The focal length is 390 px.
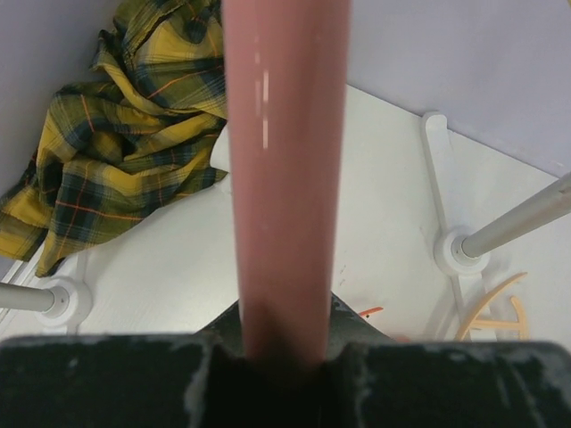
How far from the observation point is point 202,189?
49.4cm

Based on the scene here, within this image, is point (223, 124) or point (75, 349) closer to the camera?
point (75, 349)

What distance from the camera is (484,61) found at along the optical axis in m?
0.405

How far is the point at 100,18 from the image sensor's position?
0.479m

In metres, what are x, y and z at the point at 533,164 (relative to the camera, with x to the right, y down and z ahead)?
(0.325, -0.065, 0.492)

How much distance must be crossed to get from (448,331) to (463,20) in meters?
0.335

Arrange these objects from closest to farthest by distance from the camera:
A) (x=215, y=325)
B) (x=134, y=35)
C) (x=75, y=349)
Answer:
(x=75, y=349) → (x=215, y=325) → (x=134, y=35)

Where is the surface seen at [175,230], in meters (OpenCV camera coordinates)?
(-0.140, 0.021, 0.496)

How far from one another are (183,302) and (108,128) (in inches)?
8.56

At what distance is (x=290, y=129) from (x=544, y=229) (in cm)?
53.0

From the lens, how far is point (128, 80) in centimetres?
44.6

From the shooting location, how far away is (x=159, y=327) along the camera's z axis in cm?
46.2

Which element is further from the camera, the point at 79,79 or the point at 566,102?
the point at 79,79

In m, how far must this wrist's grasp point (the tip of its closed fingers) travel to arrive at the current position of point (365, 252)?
0.340

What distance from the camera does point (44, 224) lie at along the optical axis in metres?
0.511

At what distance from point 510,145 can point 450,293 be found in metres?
0.208

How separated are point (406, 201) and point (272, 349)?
1.495 ft

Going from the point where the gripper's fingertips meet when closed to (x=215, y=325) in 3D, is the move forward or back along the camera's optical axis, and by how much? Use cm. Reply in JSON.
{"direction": "back", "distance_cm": 6.5}

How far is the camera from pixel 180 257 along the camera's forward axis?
48.5 centimetres

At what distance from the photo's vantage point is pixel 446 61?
42.8cm

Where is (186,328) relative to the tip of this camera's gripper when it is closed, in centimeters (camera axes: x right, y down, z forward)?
(-12.0, 11.7, 31.0)

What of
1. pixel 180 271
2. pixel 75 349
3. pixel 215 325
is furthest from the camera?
pixel 180 271

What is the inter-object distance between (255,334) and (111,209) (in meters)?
0.454

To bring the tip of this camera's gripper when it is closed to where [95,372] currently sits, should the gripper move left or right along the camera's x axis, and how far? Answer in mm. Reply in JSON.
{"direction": "left", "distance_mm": 18}

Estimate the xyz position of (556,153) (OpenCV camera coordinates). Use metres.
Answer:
(0.332, -0.074, 0.460)

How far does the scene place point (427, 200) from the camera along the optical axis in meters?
0.489

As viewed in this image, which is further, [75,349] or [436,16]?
[436,16]
